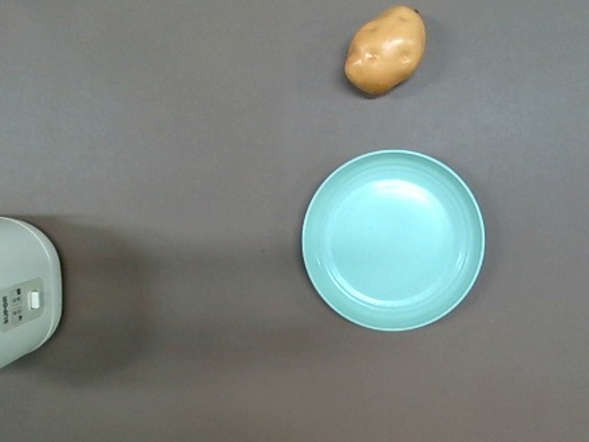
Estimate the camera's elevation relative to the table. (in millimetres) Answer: approximately 585 mm
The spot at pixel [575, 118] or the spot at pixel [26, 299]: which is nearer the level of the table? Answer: the spot at pixel [575, 118]
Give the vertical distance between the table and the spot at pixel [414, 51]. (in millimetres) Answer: approximately 47 mm
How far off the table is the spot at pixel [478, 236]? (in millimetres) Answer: approximately 22 mm
